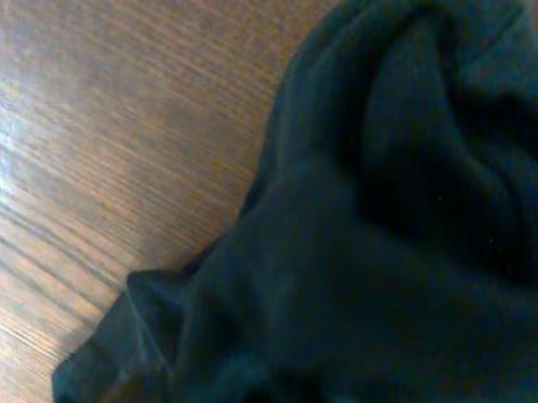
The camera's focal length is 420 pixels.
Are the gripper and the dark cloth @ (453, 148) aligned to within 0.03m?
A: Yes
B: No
B: No
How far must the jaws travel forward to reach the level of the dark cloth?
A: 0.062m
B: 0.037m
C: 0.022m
C: 0.022m
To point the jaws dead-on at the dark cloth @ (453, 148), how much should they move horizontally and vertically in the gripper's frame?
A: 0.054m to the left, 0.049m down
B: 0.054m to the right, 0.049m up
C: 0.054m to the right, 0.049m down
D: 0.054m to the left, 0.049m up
B: 0.054m to the right, 0.049m up
